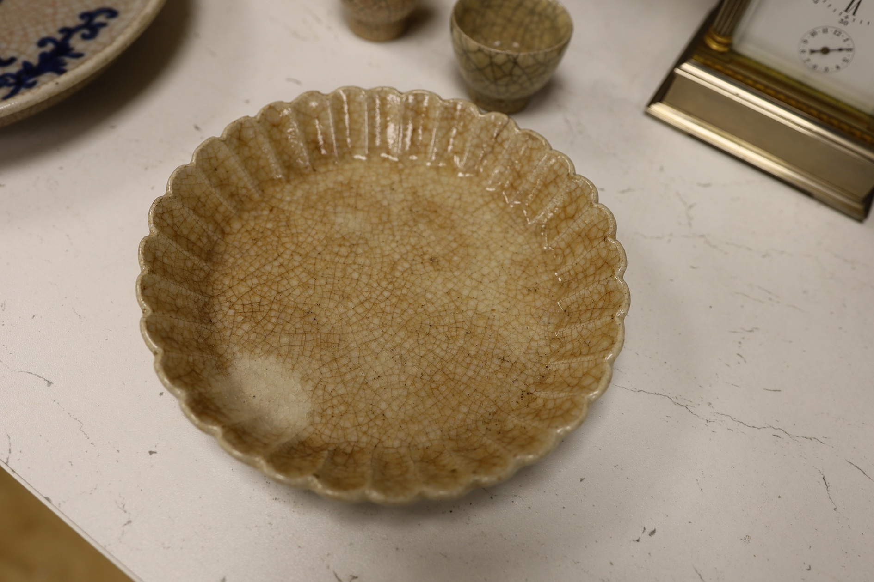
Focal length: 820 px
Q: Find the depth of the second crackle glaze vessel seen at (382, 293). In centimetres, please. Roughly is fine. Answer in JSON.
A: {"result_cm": 27}
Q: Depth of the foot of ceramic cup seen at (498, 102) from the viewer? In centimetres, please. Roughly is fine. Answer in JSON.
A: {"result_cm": 32}
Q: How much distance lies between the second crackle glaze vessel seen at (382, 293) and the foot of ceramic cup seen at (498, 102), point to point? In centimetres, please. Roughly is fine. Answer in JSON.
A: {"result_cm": 10}
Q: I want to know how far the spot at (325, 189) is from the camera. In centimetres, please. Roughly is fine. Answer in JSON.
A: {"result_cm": 29}
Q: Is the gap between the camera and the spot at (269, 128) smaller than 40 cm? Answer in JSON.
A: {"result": true}
